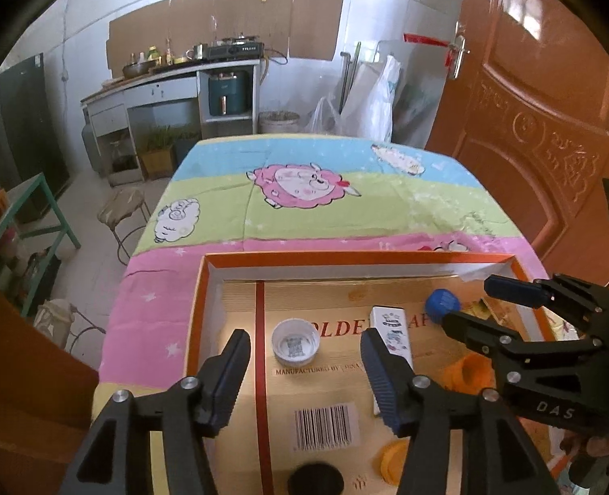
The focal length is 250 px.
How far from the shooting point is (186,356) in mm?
112

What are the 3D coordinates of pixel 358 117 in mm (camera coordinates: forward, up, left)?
(1174, 706, -284)

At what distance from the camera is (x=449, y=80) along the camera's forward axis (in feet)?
2.110

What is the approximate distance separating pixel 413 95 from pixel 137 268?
1.559 m

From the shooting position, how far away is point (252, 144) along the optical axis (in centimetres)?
37.6

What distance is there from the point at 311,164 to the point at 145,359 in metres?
0.302

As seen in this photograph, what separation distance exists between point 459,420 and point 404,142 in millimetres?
1532

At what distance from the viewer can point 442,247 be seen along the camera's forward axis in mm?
234

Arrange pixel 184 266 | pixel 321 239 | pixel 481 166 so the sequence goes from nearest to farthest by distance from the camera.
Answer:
pixel 184 266, pixel 321 239, pixel 481 166

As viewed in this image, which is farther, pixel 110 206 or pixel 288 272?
pixel 110 206

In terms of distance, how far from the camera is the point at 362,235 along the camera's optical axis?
0.236 m

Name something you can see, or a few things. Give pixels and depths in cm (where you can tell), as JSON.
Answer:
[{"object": "cartoon sheep cloth", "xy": [309, 189], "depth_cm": 28.7}, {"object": "blue cap", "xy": [441, 301], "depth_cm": 16.9}, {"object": "white cap", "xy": [295, 344], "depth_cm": 14.5}, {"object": "black cap", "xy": [315, 483]}, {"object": "small white printed carton", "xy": [391, 330], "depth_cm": 15.0}, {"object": "orange-rimmed cardboard box", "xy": [349, 257], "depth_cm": 17.6}]

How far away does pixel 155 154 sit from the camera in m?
1.339

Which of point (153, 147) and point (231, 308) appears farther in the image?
point (153, 147)

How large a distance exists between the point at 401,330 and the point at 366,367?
0.059 metres

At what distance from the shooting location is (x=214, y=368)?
81 millimetres

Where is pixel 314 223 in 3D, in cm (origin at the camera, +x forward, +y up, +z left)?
(24.3, 2.3, -0.9)

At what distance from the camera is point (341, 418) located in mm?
117
